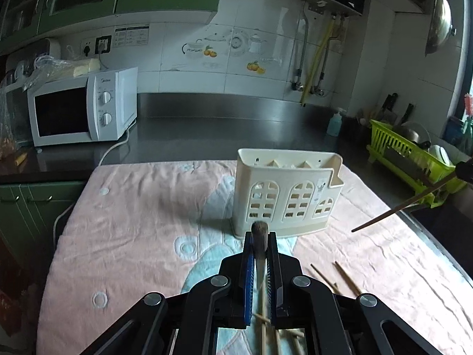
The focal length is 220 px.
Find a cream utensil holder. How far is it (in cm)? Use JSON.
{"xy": [288, 195], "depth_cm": 34.0}
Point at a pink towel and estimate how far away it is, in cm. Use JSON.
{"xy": [137, 224], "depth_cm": 34.2}
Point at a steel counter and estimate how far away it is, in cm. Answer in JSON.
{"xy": [245, 125], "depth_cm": 98.9}
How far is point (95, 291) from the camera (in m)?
0.21
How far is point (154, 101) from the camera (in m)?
0.90
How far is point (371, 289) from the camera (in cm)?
30.7
